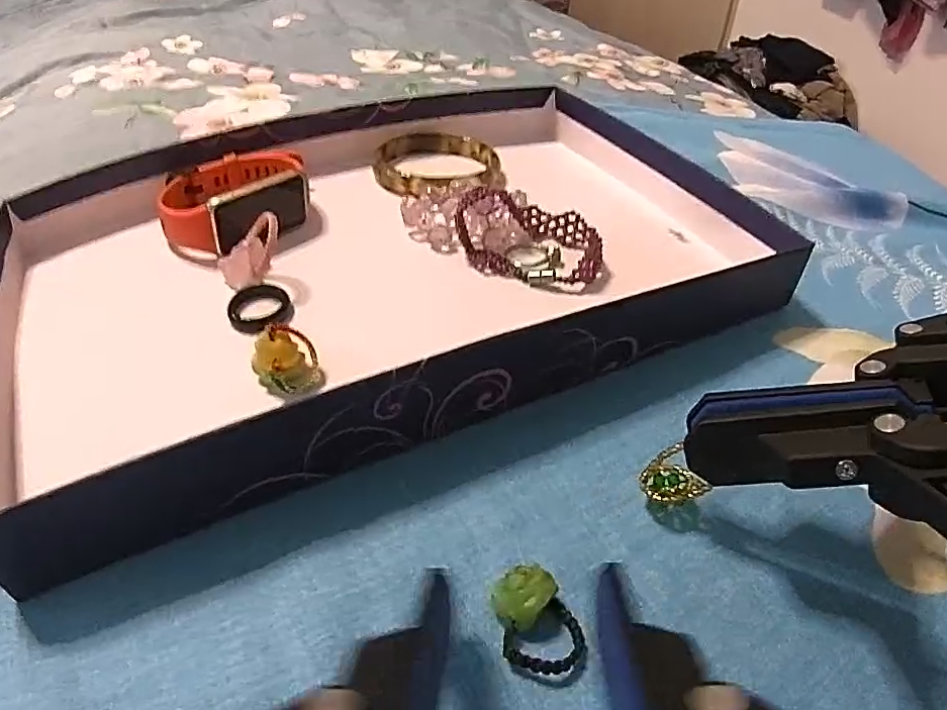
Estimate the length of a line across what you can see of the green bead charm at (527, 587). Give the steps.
Physical size ≈ 1.5 cm
Endpoints: (501, 622), (542, 568)
Size in pixels = √((542 - 501)² + (622 - 568)²) = 68 px
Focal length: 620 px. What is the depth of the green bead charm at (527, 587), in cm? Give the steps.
Depth = focal length × physical size / size in pixels = 620 × 1.5 / 68 = 13.7 cm
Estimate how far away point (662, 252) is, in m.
0.259
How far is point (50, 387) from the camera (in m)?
0.162
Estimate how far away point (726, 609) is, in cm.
14.7
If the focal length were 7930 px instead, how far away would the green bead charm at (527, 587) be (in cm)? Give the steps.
Depth = focal length × physical size / size in pixels = 7930 × 1.5 / 68 = 174.9 cm
